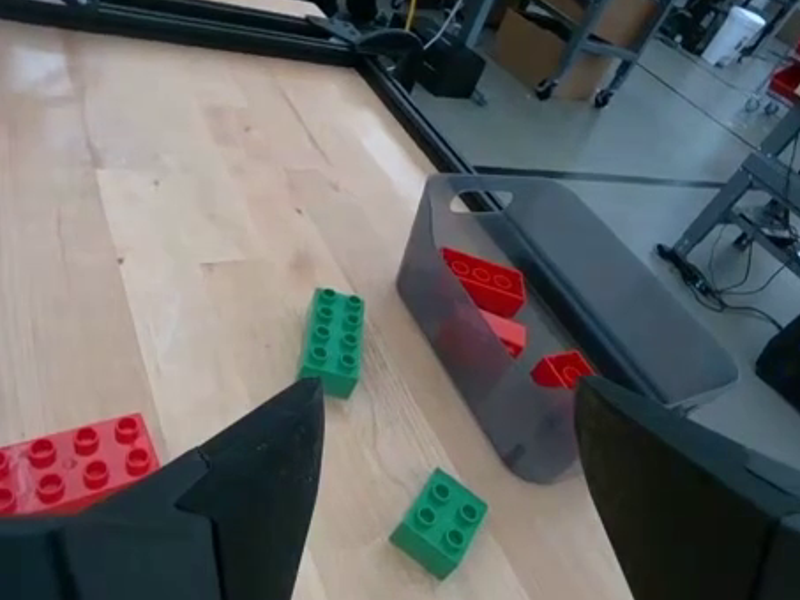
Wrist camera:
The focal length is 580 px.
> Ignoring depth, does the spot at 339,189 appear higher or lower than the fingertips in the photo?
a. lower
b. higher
b.
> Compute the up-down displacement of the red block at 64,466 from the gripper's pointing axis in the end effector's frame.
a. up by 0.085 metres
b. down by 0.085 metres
b.
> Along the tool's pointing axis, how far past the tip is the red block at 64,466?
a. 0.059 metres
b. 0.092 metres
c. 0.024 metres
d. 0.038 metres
b.
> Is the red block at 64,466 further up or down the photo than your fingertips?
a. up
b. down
b.
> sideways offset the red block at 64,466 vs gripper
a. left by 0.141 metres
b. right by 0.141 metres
a.
